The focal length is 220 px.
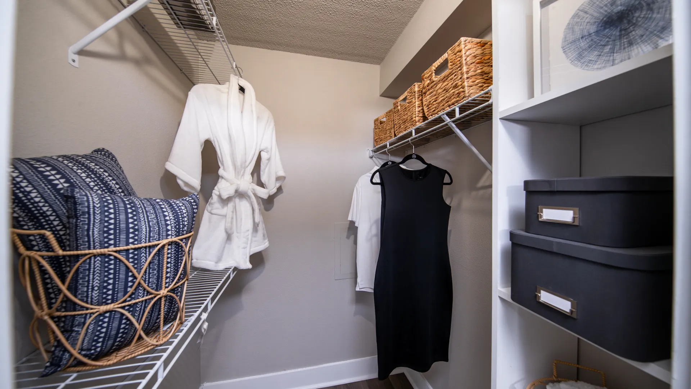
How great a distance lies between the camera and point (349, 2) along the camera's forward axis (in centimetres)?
115

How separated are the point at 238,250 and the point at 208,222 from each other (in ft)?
0.63

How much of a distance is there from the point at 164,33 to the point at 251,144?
0.63 metres

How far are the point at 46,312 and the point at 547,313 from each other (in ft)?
3.38

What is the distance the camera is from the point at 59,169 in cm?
45

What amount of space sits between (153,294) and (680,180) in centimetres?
96

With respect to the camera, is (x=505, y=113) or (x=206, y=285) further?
(x=206, y=285)

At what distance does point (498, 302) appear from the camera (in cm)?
63

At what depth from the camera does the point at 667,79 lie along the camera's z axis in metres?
0.41

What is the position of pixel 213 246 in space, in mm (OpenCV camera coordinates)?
(-607, 238, 1002)

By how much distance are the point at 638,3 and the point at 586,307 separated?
62cm

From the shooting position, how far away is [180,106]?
123cm

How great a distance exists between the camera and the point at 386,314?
1.19 meters

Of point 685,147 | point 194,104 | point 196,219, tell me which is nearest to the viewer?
point 685,147

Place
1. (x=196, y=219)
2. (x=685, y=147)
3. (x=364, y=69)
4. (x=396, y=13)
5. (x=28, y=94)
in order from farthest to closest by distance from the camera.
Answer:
(x=364, y=69), (x=196, y=219), (x=396, y=13), (x=28, y=94), (x=685, y=147)

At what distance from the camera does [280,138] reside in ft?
5.21

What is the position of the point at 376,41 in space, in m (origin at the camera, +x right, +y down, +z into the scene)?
(0.21, -1.04, 1.47)

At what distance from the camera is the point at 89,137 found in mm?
652

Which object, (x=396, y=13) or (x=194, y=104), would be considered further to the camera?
(x=396, y=13)

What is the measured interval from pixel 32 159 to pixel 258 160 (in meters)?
1.20

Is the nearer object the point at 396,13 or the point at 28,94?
the point at 28,94

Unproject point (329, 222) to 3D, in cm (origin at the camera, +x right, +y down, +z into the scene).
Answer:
(-12, 22, 168)

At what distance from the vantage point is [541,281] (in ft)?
1.70
